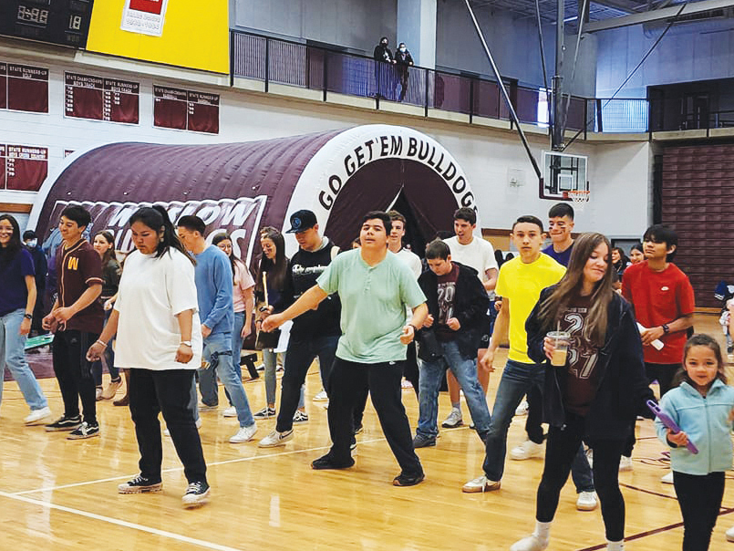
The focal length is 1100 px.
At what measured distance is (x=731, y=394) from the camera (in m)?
4.36

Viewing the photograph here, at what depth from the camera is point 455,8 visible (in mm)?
30283

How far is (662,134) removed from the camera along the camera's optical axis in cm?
2874

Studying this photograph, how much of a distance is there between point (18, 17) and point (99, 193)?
332 centimetres

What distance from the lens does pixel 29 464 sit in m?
7.19

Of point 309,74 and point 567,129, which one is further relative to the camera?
point 567,129

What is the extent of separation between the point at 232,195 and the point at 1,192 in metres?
5.98

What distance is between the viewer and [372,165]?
15239 millimetres

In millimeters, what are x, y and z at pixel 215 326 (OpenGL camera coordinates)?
(-1099, -369, -8004)

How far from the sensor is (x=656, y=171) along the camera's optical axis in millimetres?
29014

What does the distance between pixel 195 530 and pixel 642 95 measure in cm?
2828

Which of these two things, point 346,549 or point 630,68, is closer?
point 346,549

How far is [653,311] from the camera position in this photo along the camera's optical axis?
275 inches

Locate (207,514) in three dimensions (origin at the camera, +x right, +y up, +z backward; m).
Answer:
(-0.86, -1.29, -5.87)

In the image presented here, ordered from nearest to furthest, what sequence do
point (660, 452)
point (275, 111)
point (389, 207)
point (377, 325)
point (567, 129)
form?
point (377, 325) < point (660, 452) < point (389, 207) < point (275, 111) < point (567, 129)

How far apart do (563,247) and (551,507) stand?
111 inches

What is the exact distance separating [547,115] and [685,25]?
507 cm

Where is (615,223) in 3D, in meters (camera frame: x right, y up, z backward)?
(6.63, 1.39, -29.54)

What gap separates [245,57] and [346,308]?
16.2 metres

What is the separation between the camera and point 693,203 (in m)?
28.1

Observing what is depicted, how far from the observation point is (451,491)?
6.60 metres

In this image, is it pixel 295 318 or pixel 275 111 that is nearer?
pixel 295 318

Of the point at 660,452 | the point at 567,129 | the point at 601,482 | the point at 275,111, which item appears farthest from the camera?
the point at 567,129
